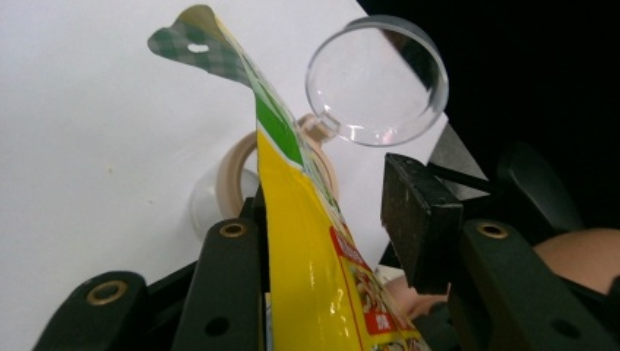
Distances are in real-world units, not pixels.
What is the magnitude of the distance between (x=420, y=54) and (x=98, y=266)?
238 millimetres

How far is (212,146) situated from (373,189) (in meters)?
0.186

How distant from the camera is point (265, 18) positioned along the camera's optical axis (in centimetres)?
33.9

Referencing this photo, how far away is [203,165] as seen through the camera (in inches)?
10.46

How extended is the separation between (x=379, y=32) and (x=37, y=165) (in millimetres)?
229

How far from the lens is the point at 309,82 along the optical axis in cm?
18.6

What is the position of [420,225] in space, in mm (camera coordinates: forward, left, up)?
(78, -28, -13)

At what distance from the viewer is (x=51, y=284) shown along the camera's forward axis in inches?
7.72

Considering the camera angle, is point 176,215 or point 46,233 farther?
point 176,215

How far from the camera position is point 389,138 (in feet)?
0.648

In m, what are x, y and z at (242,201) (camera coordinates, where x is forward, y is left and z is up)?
(0.181, 0.038, -0.015)

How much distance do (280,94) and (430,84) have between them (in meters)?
0.186

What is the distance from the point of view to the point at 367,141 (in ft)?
0.668

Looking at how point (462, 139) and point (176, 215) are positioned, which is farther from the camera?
point (462, 139)

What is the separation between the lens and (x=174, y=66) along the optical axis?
0.272m

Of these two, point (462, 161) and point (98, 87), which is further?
point (462, 161)

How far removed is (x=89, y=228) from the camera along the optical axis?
213 millimetres

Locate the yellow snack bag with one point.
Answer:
[307,242]
